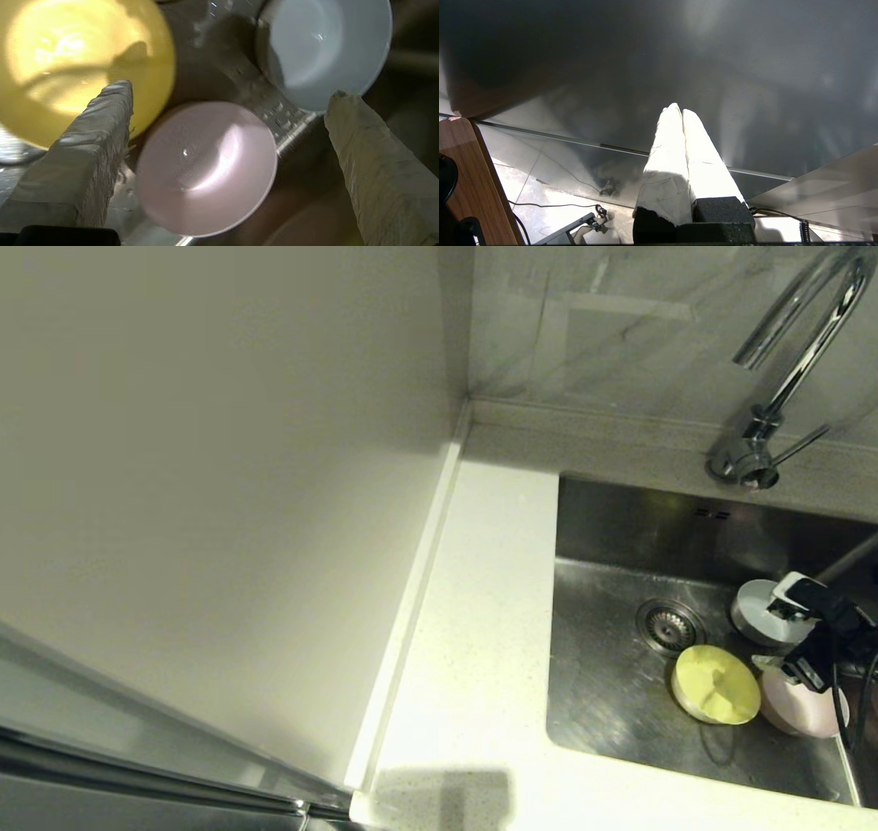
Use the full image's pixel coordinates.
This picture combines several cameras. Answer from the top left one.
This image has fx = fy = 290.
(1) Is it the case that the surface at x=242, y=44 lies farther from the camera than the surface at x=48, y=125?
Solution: yep
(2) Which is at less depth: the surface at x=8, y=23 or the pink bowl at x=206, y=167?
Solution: Looks like the surface at x=8, y=23.
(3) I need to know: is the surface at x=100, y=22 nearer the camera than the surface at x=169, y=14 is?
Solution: yep
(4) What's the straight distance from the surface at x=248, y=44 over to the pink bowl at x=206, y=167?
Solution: roughly 0.119 meters
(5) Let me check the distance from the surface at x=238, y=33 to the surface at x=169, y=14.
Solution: Approximately 0.060 meters.
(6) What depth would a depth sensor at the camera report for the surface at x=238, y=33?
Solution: Approximately 0.244 meters.
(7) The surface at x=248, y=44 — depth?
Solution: The surface at x=248, y=44 sits about 0.252 meters away.
